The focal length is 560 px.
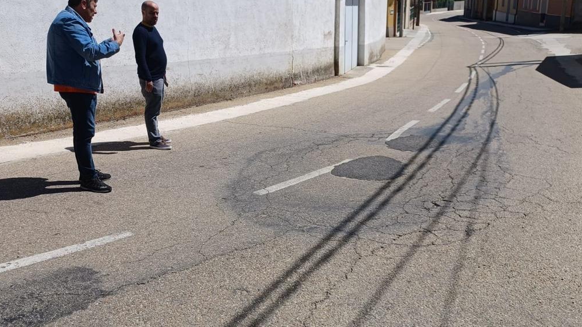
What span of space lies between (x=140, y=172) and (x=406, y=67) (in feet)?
51.2

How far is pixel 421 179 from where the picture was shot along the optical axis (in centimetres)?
669

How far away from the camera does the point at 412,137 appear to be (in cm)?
885

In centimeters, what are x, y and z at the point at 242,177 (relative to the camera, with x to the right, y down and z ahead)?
(-58, 17, 665)

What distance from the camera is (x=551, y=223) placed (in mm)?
5387

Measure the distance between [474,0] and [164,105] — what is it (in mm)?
68140

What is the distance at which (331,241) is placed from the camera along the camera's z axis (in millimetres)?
4829

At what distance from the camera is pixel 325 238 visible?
4.89 metres

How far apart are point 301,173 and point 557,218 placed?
9.21ft

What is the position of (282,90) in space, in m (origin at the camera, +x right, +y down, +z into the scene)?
(-0.21, -1.87, 14.35)

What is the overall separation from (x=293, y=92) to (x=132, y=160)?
7210 millimetres

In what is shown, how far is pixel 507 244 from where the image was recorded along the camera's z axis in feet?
16.0

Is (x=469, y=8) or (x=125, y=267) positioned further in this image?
(x=469, y=8)

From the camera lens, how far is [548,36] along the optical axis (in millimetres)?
36666

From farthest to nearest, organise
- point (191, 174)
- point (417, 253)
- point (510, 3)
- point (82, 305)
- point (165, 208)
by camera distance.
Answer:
point (510, 3) > point (191, 174) > point (165, 208) > point (417, 253) > point (82, 305)

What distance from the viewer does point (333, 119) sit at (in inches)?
409

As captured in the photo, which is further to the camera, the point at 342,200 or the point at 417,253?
the point at 342,200

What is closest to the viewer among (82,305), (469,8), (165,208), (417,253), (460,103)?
(82,305)

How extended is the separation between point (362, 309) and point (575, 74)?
16475mm

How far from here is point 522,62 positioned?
21.6 m

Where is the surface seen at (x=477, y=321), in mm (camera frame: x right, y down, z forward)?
(1213, 1029, 3674)

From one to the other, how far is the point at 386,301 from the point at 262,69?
34.1 ft

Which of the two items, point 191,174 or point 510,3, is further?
point 510,3
